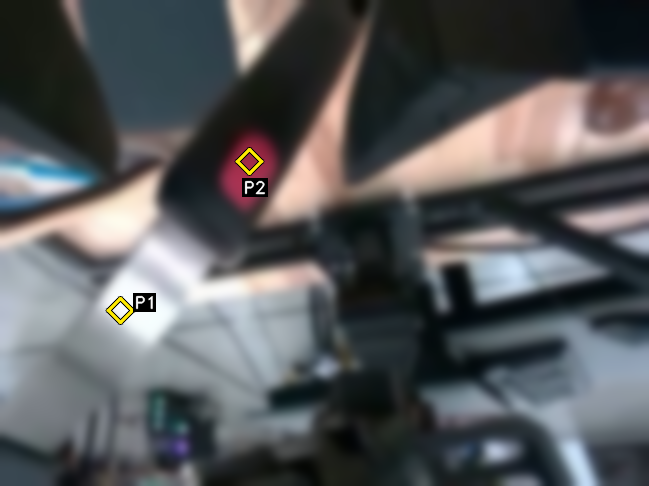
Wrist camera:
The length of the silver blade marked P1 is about 61 mm.
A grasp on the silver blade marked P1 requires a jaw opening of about 17 mm.
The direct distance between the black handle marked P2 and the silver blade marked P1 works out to 48 mm.
